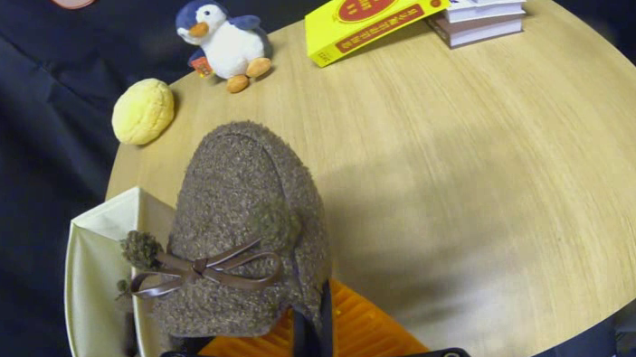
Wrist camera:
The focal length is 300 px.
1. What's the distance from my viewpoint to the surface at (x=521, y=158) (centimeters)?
29.3 cm
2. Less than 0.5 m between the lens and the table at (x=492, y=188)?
yes
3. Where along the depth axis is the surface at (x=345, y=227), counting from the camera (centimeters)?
34.2 cm
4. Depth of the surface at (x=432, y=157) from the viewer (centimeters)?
34.0 cm
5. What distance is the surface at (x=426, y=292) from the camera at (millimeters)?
272 mm
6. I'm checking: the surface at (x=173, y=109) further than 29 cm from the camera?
yes
